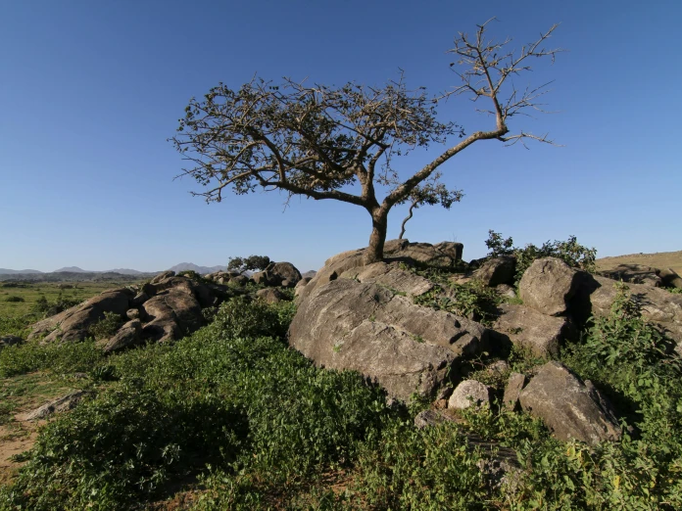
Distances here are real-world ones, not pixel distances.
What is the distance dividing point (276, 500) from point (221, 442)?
205 cm

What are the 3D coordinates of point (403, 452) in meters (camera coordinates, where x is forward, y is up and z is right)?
(6.42, -3.14, 0.99)

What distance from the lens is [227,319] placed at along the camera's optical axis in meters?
14.6

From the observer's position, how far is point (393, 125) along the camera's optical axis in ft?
55.6

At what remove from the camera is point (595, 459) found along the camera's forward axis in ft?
17.9

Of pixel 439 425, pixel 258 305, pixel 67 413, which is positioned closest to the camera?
pixel 439 425

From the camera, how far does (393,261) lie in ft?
58.6

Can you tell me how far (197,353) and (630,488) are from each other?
11204 mm

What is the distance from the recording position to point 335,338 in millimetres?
11125

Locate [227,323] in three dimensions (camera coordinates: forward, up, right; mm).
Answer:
(14517, -2491, -4136)

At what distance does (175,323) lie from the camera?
17.8m

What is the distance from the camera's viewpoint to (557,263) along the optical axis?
38.3ft

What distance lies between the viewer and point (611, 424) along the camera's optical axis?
6.93 m

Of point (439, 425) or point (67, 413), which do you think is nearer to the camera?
point (439, 425)

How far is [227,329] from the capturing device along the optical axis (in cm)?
1411

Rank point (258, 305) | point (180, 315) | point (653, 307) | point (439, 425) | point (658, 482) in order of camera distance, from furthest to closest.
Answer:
point (180, 315) → point (258, 305) → point (653, 307) → point (439, 425) → point (658, 482)

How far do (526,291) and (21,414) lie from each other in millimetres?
13696

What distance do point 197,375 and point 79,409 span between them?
409cm

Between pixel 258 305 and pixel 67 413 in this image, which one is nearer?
pixel 67 413

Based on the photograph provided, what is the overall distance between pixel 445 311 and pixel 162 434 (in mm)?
7317

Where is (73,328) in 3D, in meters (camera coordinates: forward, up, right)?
(18.00, -3.35, -12.25)

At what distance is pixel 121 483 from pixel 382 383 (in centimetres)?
538

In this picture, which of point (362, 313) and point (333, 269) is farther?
point (333, 269)
